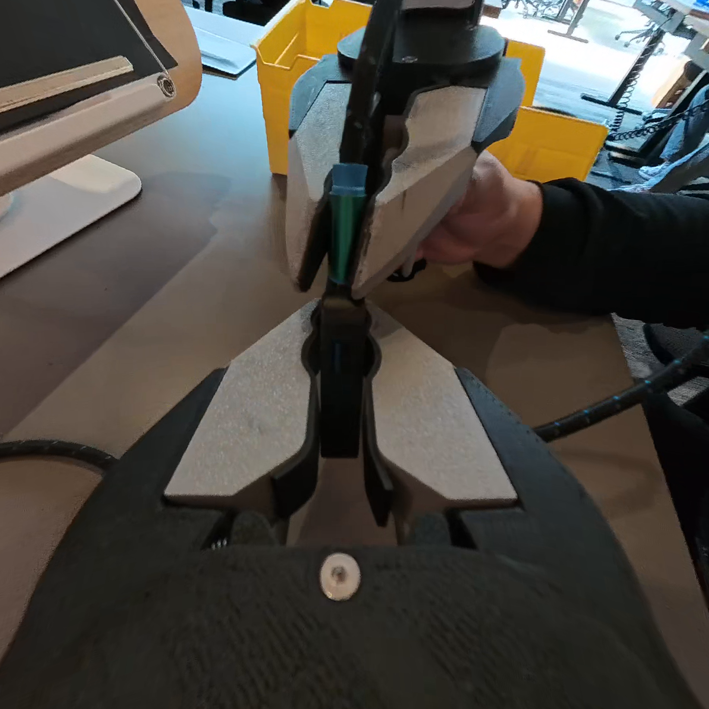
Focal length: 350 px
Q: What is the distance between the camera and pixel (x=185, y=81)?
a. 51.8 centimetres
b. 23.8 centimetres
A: b.
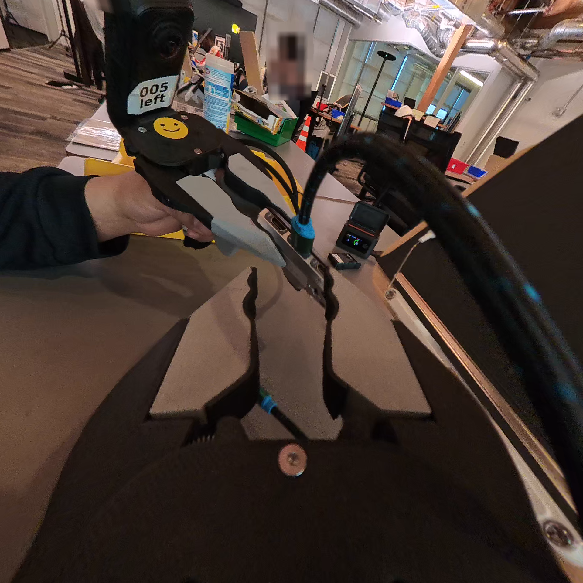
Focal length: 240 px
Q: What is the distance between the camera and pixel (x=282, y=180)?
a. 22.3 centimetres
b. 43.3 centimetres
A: b.
